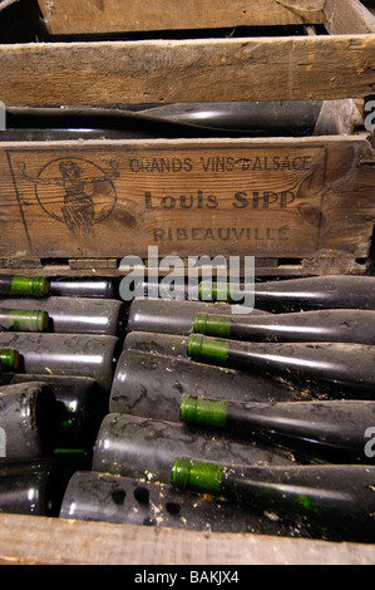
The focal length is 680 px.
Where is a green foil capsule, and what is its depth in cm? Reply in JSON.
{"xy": [197, 476], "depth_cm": 65.7}
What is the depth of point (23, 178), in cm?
90.1
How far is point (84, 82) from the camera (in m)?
0.82
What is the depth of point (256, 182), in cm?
89.3
